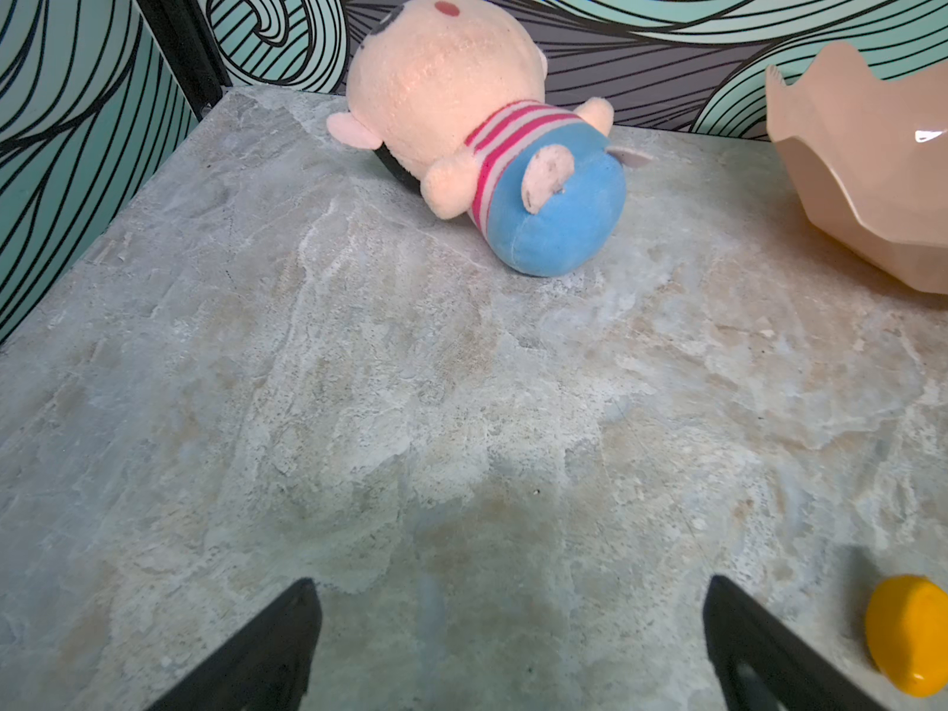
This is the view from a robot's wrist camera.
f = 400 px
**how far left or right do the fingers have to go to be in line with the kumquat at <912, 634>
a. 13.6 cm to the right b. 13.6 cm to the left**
a. 13.6 cm to the right

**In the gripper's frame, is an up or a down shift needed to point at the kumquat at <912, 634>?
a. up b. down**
b. down

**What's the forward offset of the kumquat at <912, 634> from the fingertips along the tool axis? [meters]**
0.019 m

